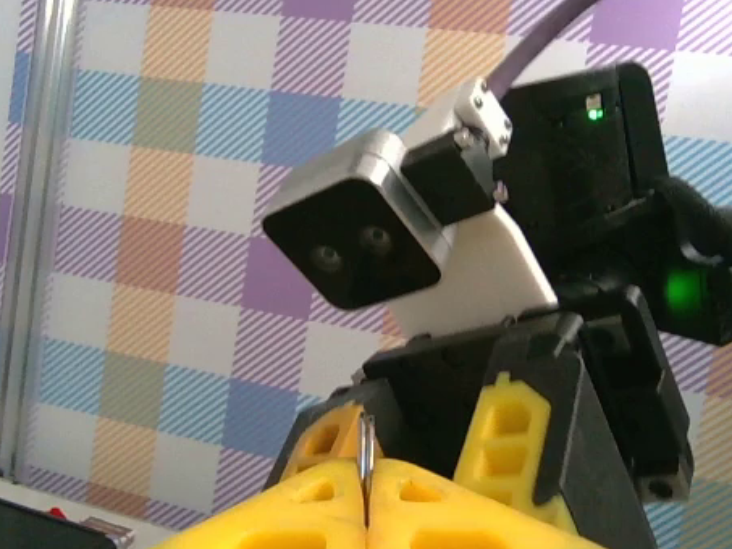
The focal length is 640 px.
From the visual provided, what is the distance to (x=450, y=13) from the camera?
702mm

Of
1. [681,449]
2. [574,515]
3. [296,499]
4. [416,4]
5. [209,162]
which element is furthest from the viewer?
[209,162]

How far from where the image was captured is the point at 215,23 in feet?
2.494

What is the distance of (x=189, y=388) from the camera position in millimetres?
797

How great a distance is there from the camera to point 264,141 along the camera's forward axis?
75.8cm

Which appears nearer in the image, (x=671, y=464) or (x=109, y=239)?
(x=671, y=464)

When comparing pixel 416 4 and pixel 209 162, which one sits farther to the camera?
pixel 209 162

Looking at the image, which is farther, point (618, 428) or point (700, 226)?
point (700, 226)

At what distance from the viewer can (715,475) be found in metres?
0.671

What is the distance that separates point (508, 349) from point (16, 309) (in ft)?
2.650

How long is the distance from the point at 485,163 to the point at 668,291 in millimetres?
129

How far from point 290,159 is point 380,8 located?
0.660 ft

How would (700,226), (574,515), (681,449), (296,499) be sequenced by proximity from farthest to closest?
(700,226), (681,449), (574,515), (296,499)

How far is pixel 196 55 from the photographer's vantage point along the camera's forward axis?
76.8cm

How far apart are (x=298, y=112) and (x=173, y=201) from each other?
19.3 centimetres

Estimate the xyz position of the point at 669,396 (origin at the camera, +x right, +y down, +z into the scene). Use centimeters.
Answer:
(8.0, 3.2, 16.8)

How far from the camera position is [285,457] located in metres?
0.180

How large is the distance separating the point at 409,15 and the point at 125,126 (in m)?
0.379

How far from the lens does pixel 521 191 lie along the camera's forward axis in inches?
9.08

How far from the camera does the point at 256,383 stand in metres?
0.778

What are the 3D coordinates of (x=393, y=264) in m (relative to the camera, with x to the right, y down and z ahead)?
(0.008, -0.003, 0.176)

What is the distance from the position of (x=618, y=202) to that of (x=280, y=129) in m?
0.577

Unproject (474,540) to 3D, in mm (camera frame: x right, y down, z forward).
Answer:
(12, 30, 72)
